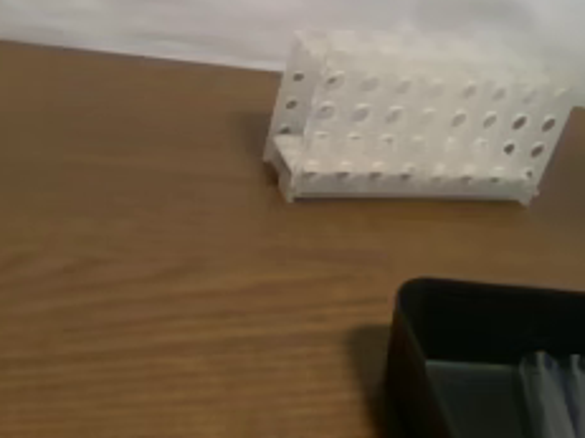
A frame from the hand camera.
Fingers open to 20 centimeters. Is the rack at (416, 117) narrow enough for them? Yes
Which way, right or left, should the rack at (416, 117) be shifted to be centred horizontally in the image? Left
